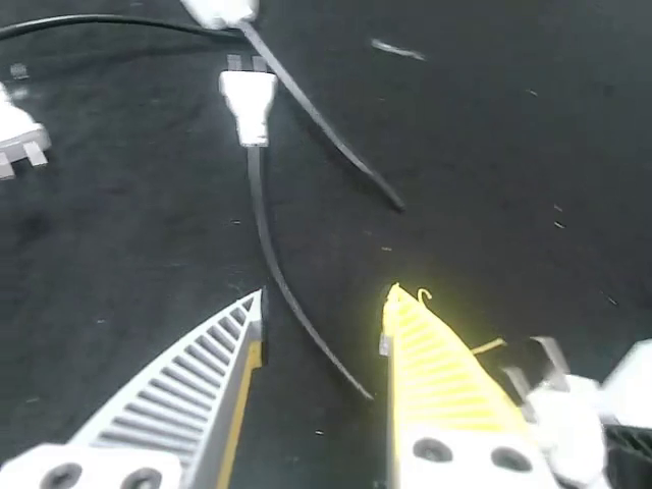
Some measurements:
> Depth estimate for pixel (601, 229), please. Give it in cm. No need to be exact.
The camera is 24 cm from pixel (601, 229).
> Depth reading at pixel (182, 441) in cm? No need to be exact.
Pixel (182, 441) sits about 8 cm away.
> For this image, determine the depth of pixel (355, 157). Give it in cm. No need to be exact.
Maybe 22 cm.
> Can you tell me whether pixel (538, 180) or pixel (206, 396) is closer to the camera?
It looks like pixel (206, 396) is nearer.
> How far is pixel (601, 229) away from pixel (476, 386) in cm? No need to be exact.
They're about 19 cm apart.
